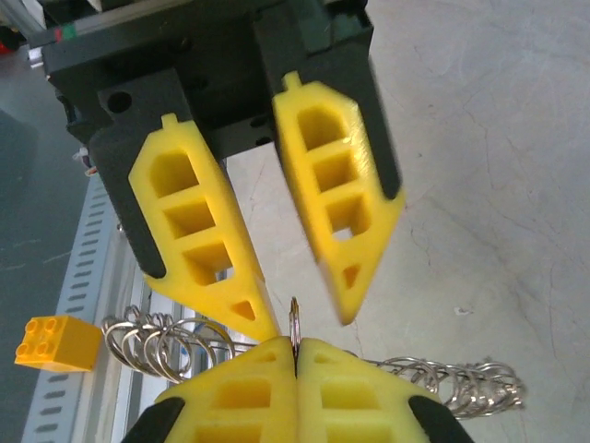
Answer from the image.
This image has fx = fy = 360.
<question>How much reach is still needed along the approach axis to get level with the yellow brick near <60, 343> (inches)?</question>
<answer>4.5 inches forward.</answer>
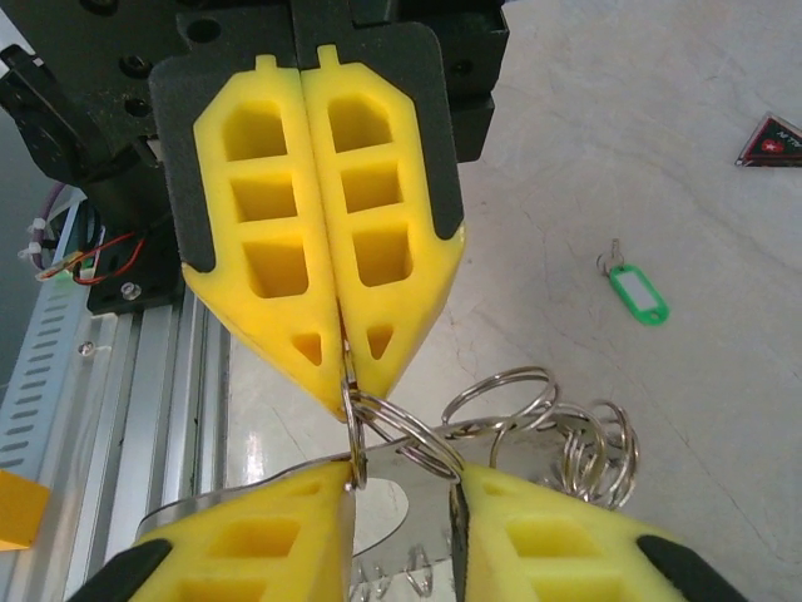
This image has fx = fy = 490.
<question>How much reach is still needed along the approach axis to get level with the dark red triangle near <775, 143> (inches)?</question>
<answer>12.9 inches forward.</answer>
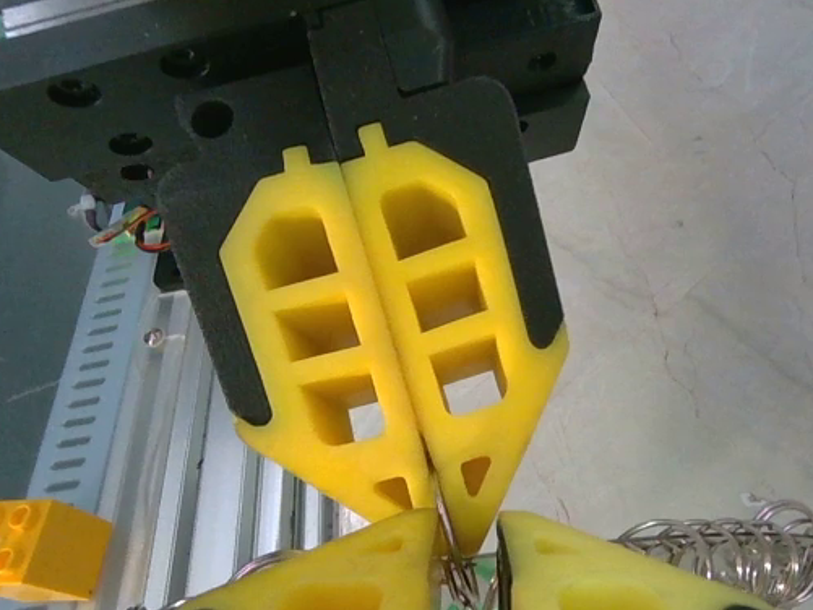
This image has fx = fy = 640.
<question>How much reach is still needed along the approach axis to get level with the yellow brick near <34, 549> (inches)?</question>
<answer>4.1 inches forward.</answer>
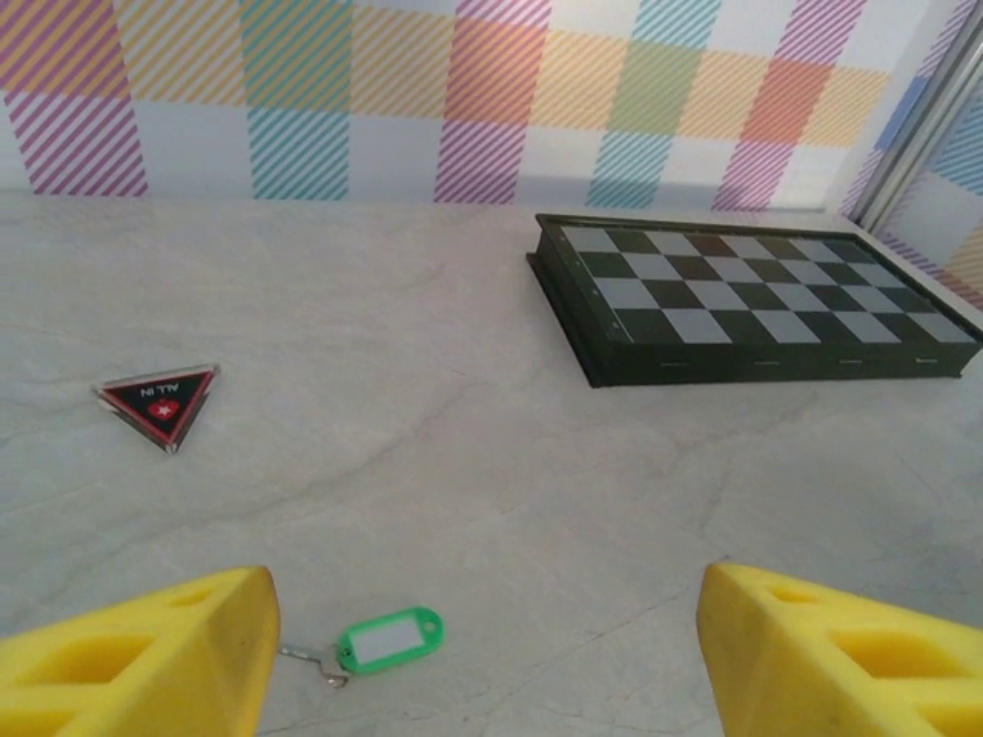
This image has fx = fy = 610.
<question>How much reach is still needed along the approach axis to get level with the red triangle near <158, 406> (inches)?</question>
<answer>9.0 inches forward.</answer>
